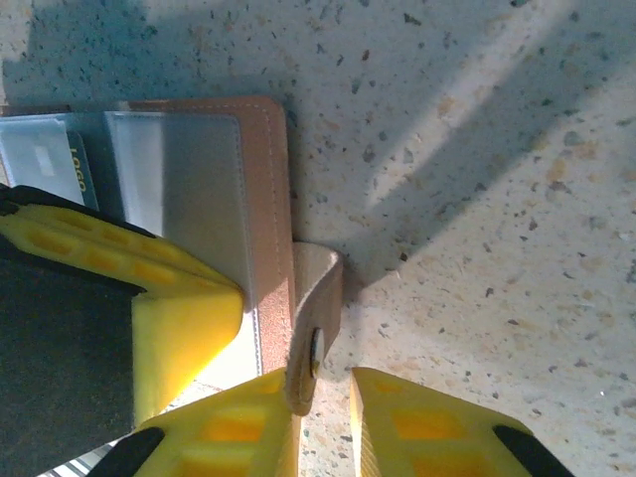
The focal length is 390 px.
closer one? the card holder near (267, 200) / point (446, 420) Point (446, 420)
How far back from the lens is the dark card near (79, 166)? (Unit: cm) 13.5 centimeters
Is the gap between the camera and point (24, 42) smaller than 7 centimeters? (yes/no) No
Please estimate how far the card holder near (267, 200) lies from point (446, 420). (Unit: cm) 6.8 centimeters
Depth to point (79, 77), please. (Unit: cm) 14.1 centimeters
What distance is point (275, 255) from the camera at? (Unit: cm) 11.2 centimeters
Compare point (616, 257) with point (195, 323): which one is closer to the camera? Point (616, 257)
From this vantage point, how far off is point (399, 107)? (Unit: cm) 8.9 centimeters
